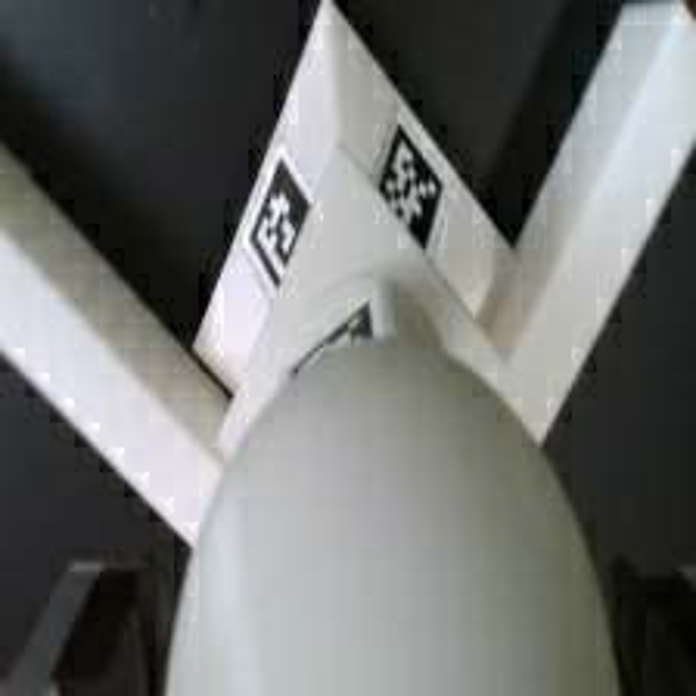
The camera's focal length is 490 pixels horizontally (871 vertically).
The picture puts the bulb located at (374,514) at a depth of 0.050 m.
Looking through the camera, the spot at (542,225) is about 0.171 m away.
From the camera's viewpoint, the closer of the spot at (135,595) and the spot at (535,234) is the spot at (135,595).
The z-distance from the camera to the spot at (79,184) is 0.177 m.
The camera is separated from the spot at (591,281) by 0.155 m.
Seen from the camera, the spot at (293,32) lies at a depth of 0.170 m.
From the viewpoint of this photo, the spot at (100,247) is 0.181 m away.
